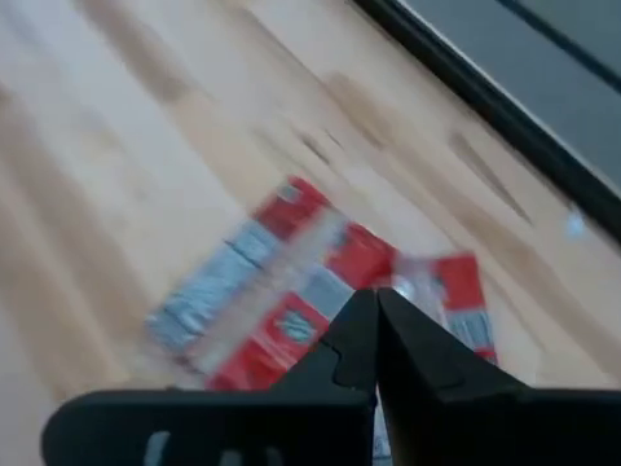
the narrow red popcorn packet near (180, 322) physical width ... 3cm
